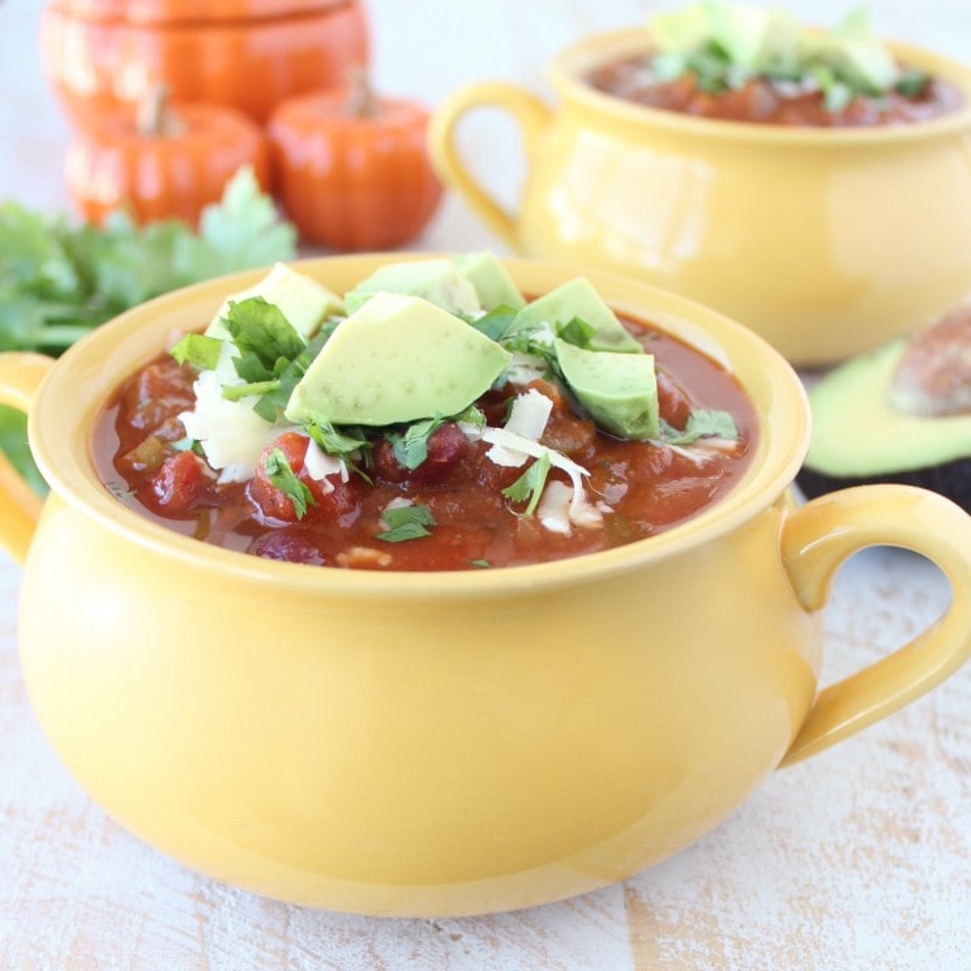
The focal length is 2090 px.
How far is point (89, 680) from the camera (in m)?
0.31
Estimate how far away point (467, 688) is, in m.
0.29
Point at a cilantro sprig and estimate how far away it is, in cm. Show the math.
Position in the image: (701, 428)
Endpoints: (662, 435), (734, 423)
Size in the image = √((734 - 662)² + (435 - 423)²) = 73 px
Physical size ≈ 1.2 cm
Distance = focal length × physical size / size in the image = 2090 × 1.2 / 73 = 34.4 cm
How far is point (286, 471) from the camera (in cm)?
30.6
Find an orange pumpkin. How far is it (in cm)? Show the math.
Position in the image: (161, 161)
Endpoints: (64, 176), (265, 142)
Size in the image = √((265 - 64)² + (176 - 142)²) = 204 px
Physical size ≈ 5.7 cm
Distance = focal length × physical size / size in the image = 2090 × 5.7 / 204 = 58.4 cm
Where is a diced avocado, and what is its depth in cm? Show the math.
Position in the image: (396, 366)
Endpoints: (294, 389), (497, 345)
Size in the image = √((497 - 294)² + (389 - 345)²) = 208 px
Physical size ≈ 3.2 cm
Distance = focal length × physical size / size in the image = 2090 × 3.2 / 208 = 32.2 cm
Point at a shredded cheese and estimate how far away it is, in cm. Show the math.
Position in the image: (227, 430)
Endpoints: (196, 379), (253, 473)
Size in the image = √((253 - 196)² + (473 - 379)²) = 110 px
Physical size ≈ 1.7 cm
Distance = focal length × physical size / size in the image = 2090 × 1.7 / 110 = 32.3 cm
